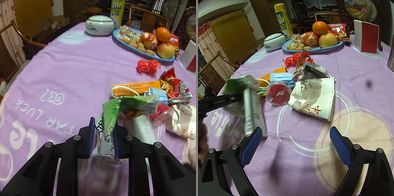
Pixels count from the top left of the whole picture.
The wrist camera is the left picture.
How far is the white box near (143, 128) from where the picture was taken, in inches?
about 4.2in
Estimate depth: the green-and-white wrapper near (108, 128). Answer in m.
about 0.080m
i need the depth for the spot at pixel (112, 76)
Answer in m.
about 0.227m
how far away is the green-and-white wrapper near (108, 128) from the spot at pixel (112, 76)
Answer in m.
about 0.170m
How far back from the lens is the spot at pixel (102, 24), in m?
about 0.312m
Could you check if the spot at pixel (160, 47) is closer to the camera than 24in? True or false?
true
